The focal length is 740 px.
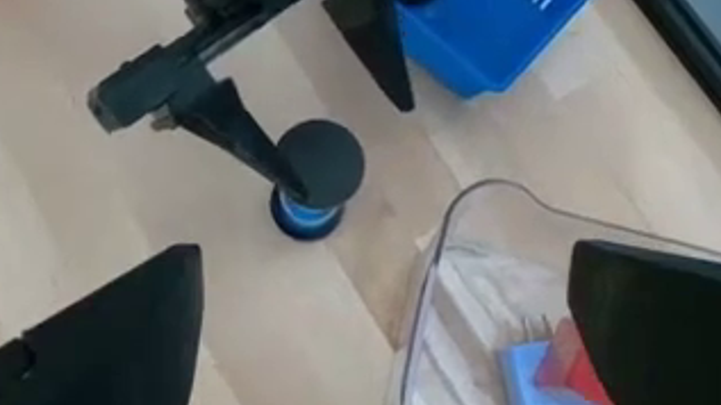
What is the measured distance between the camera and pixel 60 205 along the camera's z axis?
17.33 inches

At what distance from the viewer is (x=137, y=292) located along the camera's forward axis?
0.087 meters

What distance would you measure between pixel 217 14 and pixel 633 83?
1.066 feet

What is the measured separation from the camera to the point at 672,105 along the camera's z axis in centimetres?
52.4

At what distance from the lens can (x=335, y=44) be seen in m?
0.494

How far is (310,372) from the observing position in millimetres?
442

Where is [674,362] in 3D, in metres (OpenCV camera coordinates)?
(0.035, 0.018, 0.084)

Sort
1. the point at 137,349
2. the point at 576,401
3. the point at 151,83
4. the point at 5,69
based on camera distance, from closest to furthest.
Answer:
the point at 137,349 → the point at 151,83 → the point at 576,401 → the point at 5,69

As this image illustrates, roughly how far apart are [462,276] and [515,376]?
68 millimetres

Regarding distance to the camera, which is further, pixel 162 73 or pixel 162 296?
pixel 162 73

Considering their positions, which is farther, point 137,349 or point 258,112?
point 258,112

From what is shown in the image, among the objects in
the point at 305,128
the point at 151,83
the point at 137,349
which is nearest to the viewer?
the point at 137,349

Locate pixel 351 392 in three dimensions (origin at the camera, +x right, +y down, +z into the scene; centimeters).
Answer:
(-0.6, 11.1, 44.3)

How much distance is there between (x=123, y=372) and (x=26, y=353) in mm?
10

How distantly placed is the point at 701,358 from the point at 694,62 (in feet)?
1.645

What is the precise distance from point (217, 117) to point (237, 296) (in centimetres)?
15.8

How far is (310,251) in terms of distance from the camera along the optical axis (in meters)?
0.459

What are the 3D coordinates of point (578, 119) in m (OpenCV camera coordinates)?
(0.149, -0.057, 0.510)

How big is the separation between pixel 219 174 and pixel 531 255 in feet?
0.672

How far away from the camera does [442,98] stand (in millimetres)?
498

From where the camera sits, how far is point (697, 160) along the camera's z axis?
51.7cm

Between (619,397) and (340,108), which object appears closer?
(619,397)

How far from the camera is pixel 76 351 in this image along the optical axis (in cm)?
7.2
